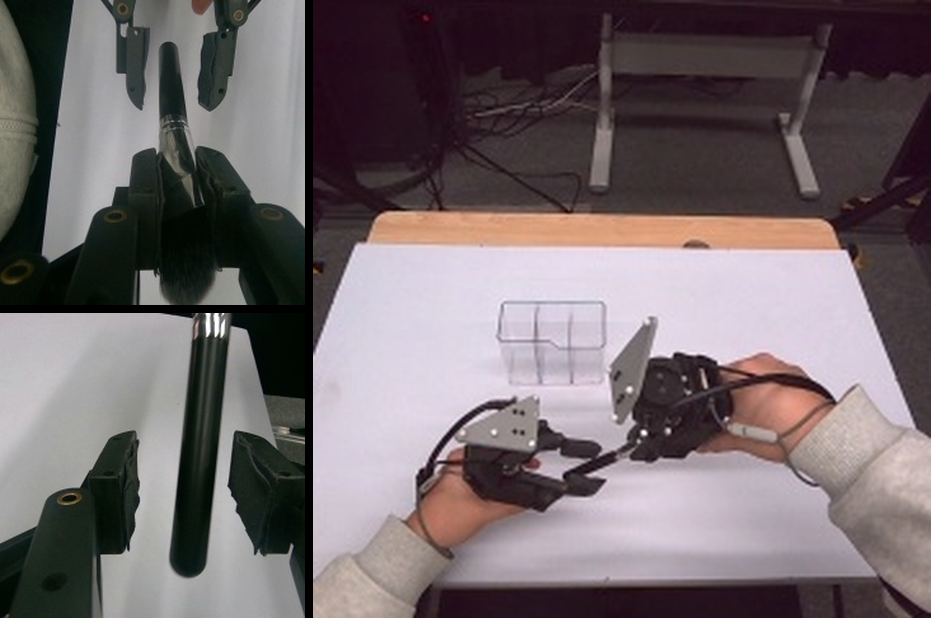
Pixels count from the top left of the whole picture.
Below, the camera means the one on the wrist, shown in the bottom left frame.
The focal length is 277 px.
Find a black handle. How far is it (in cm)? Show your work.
Pixel: (200, 453)
Edge pixels: (182, 442), (217, 446)
Span in pixels = √((217 − 182)² + (446 − 442)²) = 35 px
True span ≈ 1.1 cm
Depth = focal length × true span ÷ span in pixels = 277 × 1.1 ÷ 35 = 8.7 cm
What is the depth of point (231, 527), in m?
0.19
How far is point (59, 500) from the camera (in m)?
0.08
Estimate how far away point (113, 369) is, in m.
0.32
